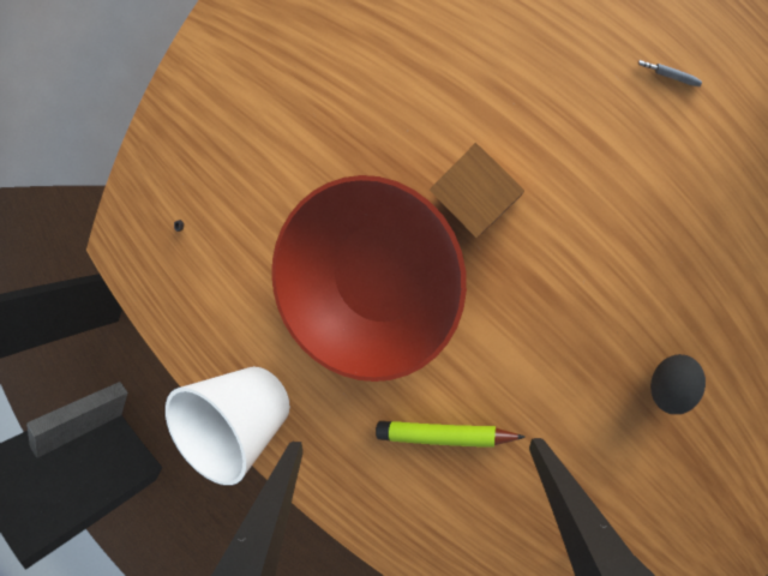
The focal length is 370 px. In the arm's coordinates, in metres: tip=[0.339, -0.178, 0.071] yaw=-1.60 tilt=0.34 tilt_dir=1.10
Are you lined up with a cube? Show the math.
Cube: at (477, 190)
Going straight down, the gripper lands at: (464, 338)
Error right in the image ≈ 0.007 m
Error up in the image ≈ 0.095 m
Image right, in the arm's axes = (cos(yaw), sin(yaw)) = (cos(-1.60), sin(-1.60)) = (-0.029, -1.000)
Image up, in the arm's axes = (-sin(yaw), cos(yaw)) = (1.000, -0.029)
Move = error right * image right + error up * image up = 0.007 * (-0.029, -1.000) + 0.095 * (1.000, -0.029) = (0.095, -0.010) m
New position = tip + move = (0.339, -0.178) + (0.095, -0.010) = (0.434, -0.188) m
Distance to move = sqrt(0.095^2 + (-0.010)^2) = 0.096 m
Lined up (within 0.02 m)? 0.096 >= 0.02, so no
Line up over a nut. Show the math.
Nut: at (179, 226)
Going straight down, the gripper lands at: (464, 338)
Error right in the image ≈ -0.254 m
Error up in the image ≈ 0.078 m
Image right, in the arm's axes = (cos(yaw), sin(yaw)) = (cos(-1.60), sin(-1.60)) = (-0.029, -1.000)
Image up, in the arm's axes = (-sin(yaw), cos(yaw)) = (1.000, -0.029)
Move = error right * image right + error up * image up = -0.254 * (-0.029, -1.000) + 0.078 * (1.000, -0.029) = (0.085, 0.252) m
New position = tip + move = (0.339, -0.178) + (0.085, 0.252) = (0.424, 0.074) m
Distance to move = sqrt(0.085^2 + 0.252^2) = 0.266 m
Lined up before moving (within 0.02 m)? 0.266 >= 0.02, so no
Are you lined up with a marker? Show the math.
Marker: at (444, 435)
Going straight down, the gripper lands at: (464, 338)
Error right in the image ≈ -0.007 m
Error up in the image ≈ -0.069 m
Image right, in the arm's axes = (cos(yaw), sin(yaw)) = (cos(-1.60), sin(-1.60)) = (-0.029, -1.000)
Image up, in the arm's axes = (-sin(yaw), cos(yaw)) = (1.000, -0.029)
Move = error right * image right + error up * image up = -0.007 * (-0.029, -1.000) + (-0.069) * (1.000, -0.029) = (-0.069, 0.009) m
New position = tip + move = (0.339, -0.178) + (-0.069, 0.009) = (0.270, -0.169) m
Distance to move = sqrt((-0.069)^2 + 0.009^2) = 0.070 m
Lined up (within 0.02 m)? 0.070 >= 0.02, so no
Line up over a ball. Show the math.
Ball: at (678, 384)
Going straight down, the gripper lands at: (464, 338)
Error right in the image ≈ 0.142 m
Error up in the image ≈ -0.009 m
Image right, in the arm's axes = (cos(yaw), sin(yaw)) = (cos(-1.60), sin(-1.60)) = (-0.029, -1.000)
Image up, in the arm's axes = (-sin(yaw), cos(yaw)) = (1.000, -0.029)
Move = error right * image right + error up * image up = 0.142 * (-0.029, -1.000) + (-0.009) * (1.000, -0.029) = (-0.013, -0.142) m
New position = tip + move = (0.339, -0.178) + (-0.013, -0.142) = (0.326, -0.320) m
Distance to move = sqrt((-0.013)^2 + (-0.142)^2) = 0.143 m
Lined up before moving (within 0.02 m)? 0.143 >= 0.02, so no
